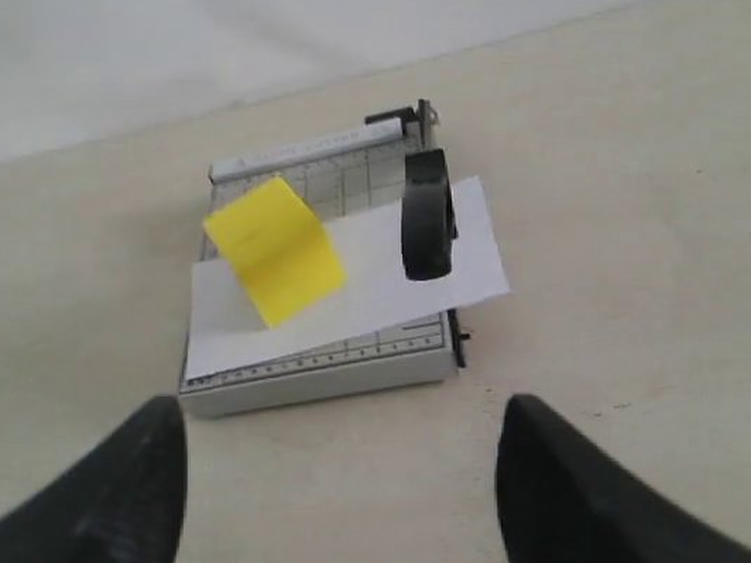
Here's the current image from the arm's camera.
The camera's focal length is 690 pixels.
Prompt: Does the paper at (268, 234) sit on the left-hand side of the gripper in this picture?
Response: yep

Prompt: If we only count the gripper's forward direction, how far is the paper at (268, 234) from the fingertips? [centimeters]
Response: Approx. 30.0 centimeters.

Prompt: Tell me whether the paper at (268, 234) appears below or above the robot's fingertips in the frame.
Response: Above.

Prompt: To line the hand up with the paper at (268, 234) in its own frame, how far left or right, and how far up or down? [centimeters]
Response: 4.4 centimeters to the left and 6.2 centimeters down.

